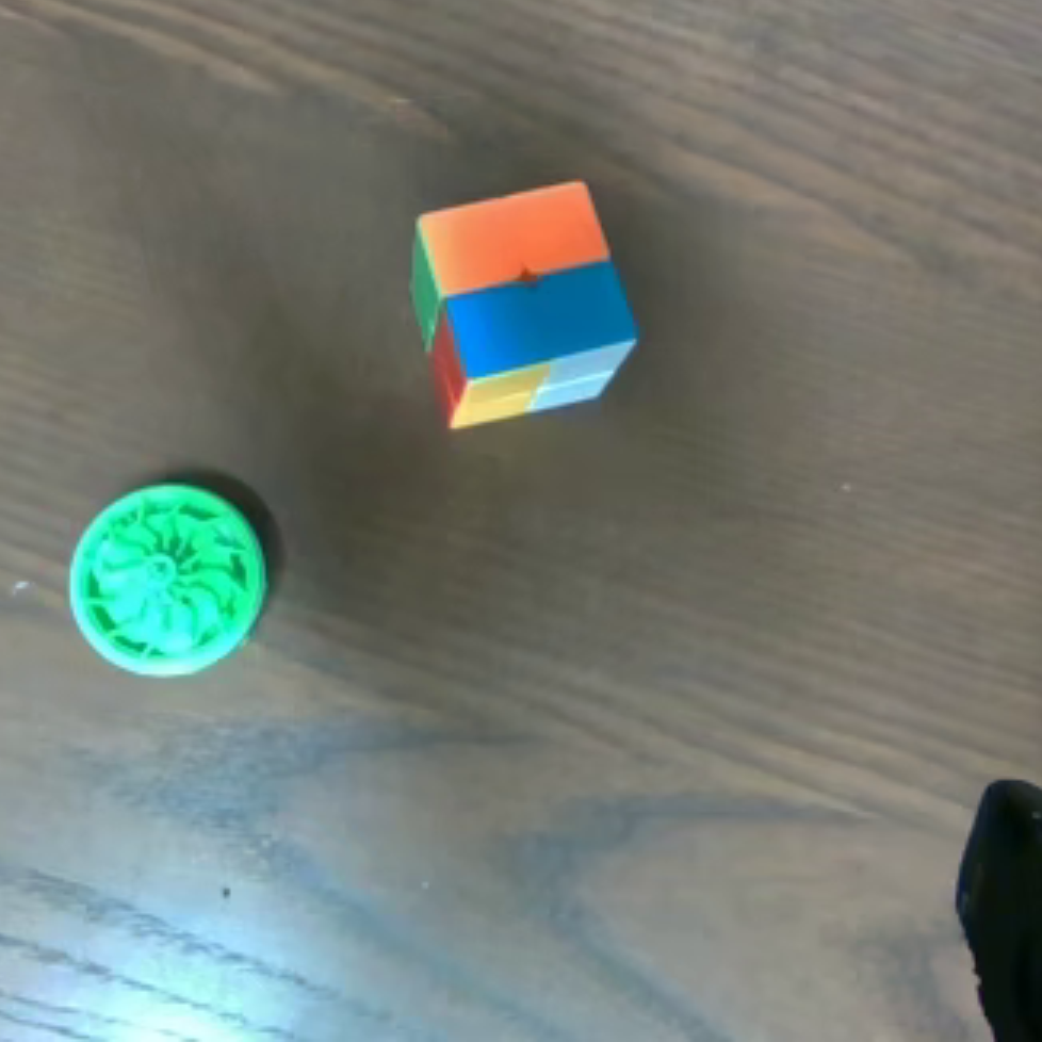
<question>To find the multicoloured cube at (528, 334) in the image after spotting the green round toy at (167, 560), should I look left or right? Return JSON.</question>
<answer>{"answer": "right"}</answer>
<question>If the screen darkens row by row starting at the top, which of the multicoloured cube at (528, 334) or the green round toy at (167, 560) goes dark first? Return JSON.</question>
<answer>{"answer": "the multicoloured cube"}</answer>
<question>Viewing this photo on a small screen that starts at the top and scrolls down, which of the multicoloured cube at (528, 334) or the green round toy at (167, 560) comes into view first? Return JSON.</question>
<answer>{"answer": "the multicoloured cube"}</answer>
<question>If the camera photo were rotated 360 degrees, which side of the green round toy at (167, 560) would the multicoloured cube at (528, 334) appear on: left or right? Return JSON.</question>
<answer>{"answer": "right"}</answer>
